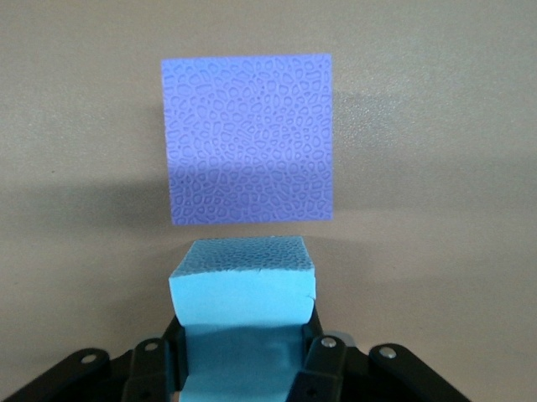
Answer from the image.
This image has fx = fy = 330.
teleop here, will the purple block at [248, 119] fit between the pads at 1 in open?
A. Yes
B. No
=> B. No
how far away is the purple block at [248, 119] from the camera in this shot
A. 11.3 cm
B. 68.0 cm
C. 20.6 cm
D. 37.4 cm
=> A. 11.3 cm
